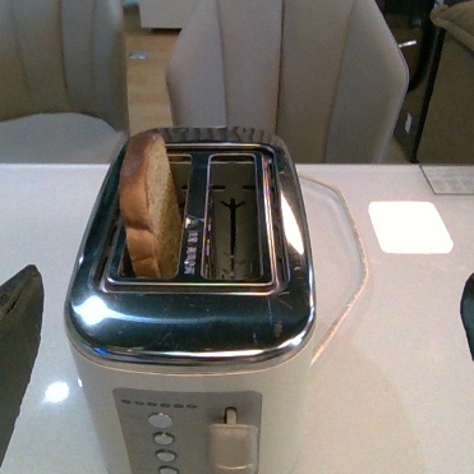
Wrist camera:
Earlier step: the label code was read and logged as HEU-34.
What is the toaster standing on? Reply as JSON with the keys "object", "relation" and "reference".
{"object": "toaster", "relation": "on", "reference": "white table"}
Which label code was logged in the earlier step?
The label code logged was HEU-34.
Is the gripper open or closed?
Wide open
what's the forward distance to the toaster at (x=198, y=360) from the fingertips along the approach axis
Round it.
It's 0.11 metres.
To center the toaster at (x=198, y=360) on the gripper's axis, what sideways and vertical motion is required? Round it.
Move 0.01 metres left and 0.15 metres down to align with the toaster at (x=198, y=360).
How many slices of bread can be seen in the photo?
There is one slice of bread.
